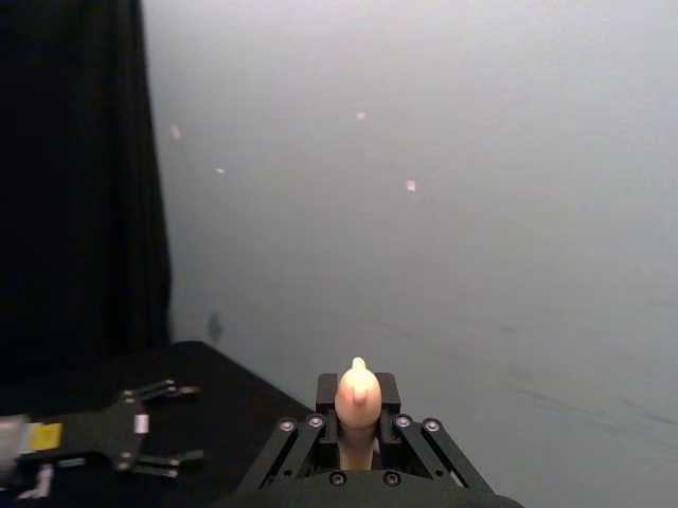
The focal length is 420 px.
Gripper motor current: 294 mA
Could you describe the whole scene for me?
A black gripper at the bottom of the view has a pale, rounded object between its jaws, in front of a plain grey wall with a few small light marks. On the left, a dark curtain hangs behind a black surface, where another black gripper with a yellow label can be seen.
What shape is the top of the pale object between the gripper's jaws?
Rounded, with a small nub on top
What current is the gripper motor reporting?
294 mA
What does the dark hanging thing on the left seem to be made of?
Black fabric
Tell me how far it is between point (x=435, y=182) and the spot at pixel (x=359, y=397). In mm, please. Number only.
364
